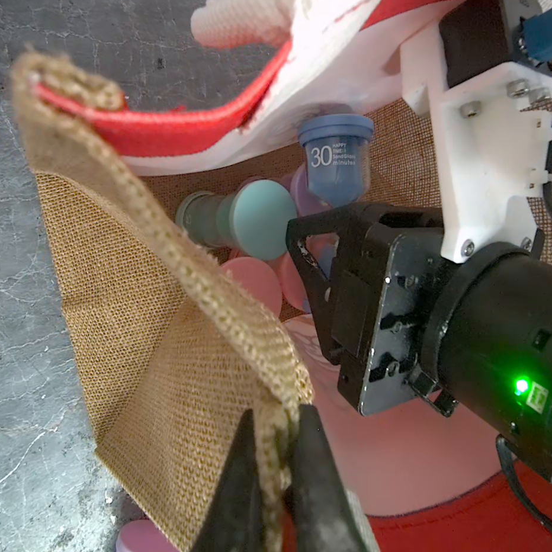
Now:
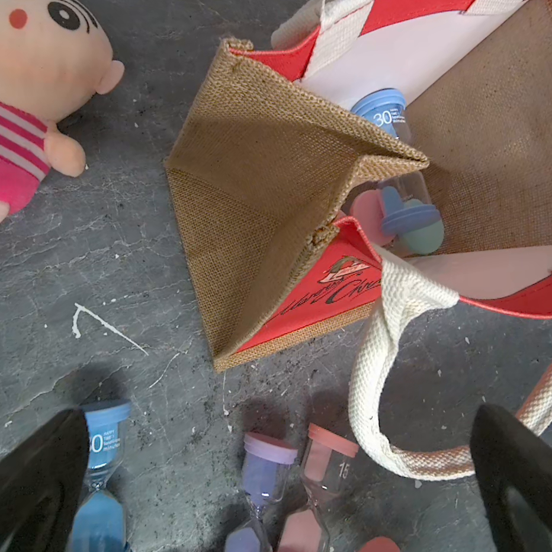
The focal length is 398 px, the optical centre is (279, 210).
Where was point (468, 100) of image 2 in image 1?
hidden
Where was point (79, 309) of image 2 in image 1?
out of view
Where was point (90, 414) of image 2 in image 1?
out of view
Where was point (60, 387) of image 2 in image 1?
out of view
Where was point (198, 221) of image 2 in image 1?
[74, 259]
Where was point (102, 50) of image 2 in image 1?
out of view
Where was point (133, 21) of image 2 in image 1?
out of view
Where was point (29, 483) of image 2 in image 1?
on the gripper
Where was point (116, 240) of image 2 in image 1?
out of view
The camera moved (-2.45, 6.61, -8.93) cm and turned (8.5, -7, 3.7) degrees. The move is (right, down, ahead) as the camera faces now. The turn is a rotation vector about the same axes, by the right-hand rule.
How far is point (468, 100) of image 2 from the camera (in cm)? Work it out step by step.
Match in image 1: hidden, so can't triangulate
Depth: about 32.1 cm
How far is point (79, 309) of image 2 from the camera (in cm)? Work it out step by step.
Match in image 1: out of view, so can't triangulate
Depth: about 32.2 cm
